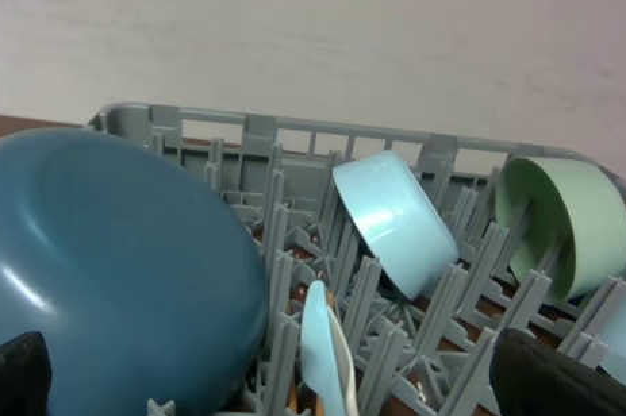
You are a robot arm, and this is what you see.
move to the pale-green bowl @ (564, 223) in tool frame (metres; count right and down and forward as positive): [0.207, 0.067, 0.204]
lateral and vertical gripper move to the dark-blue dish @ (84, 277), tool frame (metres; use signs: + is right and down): [-0.079, 0.034]
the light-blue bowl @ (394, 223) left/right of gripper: right
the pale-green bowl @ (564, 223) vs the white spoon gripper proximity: white spoon
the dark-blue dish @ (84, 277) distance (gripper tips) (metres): 0.121
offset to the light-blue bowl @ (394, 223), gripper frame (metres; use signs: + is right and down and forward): [0.082, 0.060, 0.190]
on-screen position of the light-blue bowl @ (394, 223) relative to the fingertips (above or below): above
